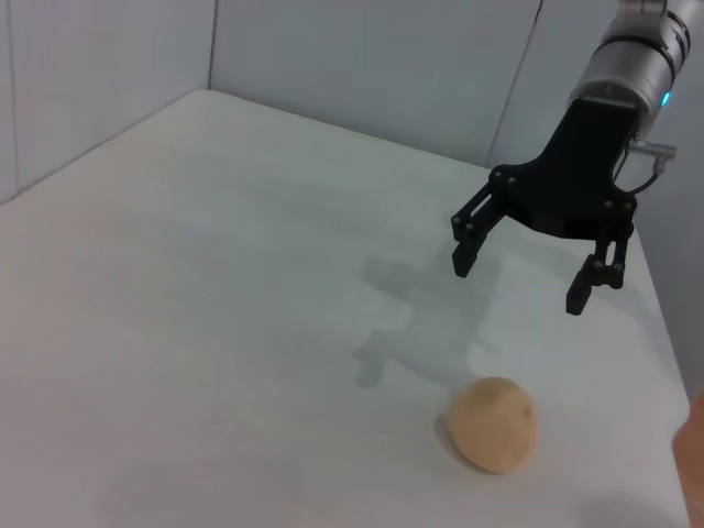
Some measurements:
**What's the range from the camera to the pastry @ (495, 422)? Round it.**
43 centimeters.

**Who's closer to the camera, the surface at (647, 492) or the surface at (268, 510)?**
The surface at (268, 510).

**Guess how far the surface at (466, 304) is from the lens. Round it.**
60 centimeters.

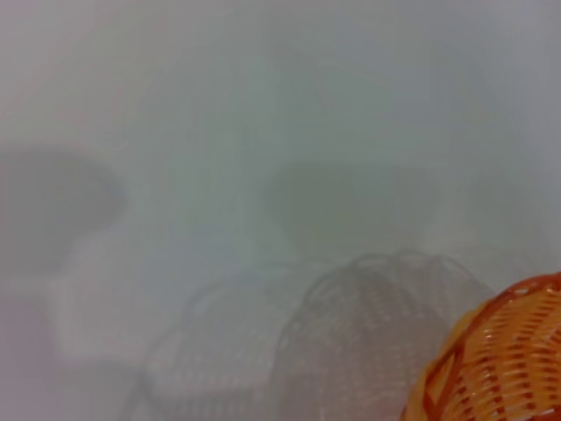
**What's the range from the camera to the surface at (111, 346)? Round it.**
21 centimeters.

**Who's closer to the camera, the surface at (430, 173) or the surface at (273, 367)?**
The surface at (273, 367).

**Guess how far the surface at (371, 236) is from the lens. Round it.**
29 centimeters.

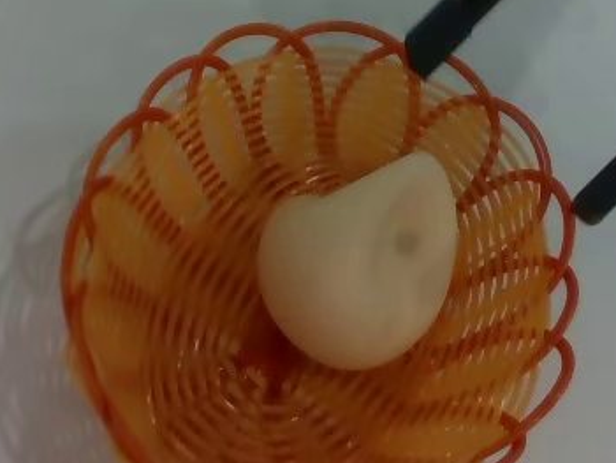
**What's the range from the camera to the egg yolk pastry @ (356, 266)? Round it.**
27 centimeters.

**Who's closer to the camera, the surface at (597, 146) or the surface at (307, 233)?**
The surface at (307, 233).

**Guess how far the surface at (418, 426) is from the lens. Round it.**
29 centimeters.

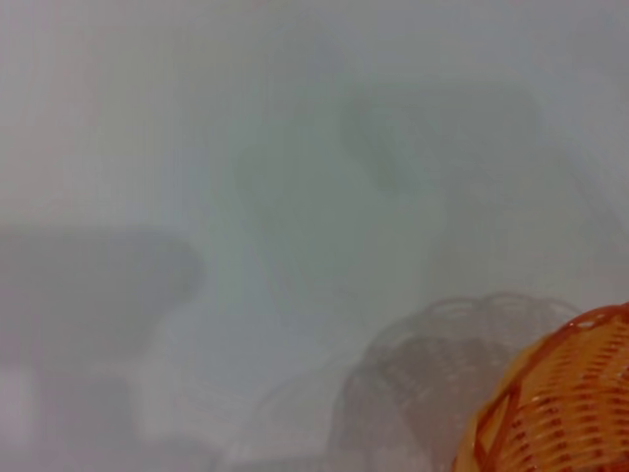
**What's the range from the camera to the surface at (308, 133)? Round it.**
28 centimeters.

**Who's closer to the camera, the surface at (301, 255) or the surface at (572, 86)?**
The surface at (301, 255).

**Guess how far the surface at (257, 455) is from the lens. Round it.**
23 centimeters.

